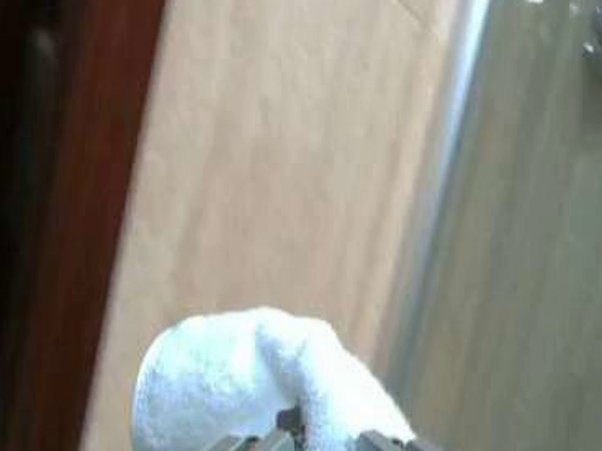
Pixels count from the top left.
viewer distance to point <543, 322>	29.7in
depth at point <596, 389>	27.6in
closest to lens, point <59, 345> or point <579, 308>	Point <59, 345>
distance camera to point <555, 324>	29.3in
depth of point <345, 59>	24.9in
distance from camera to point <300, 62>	22.8in
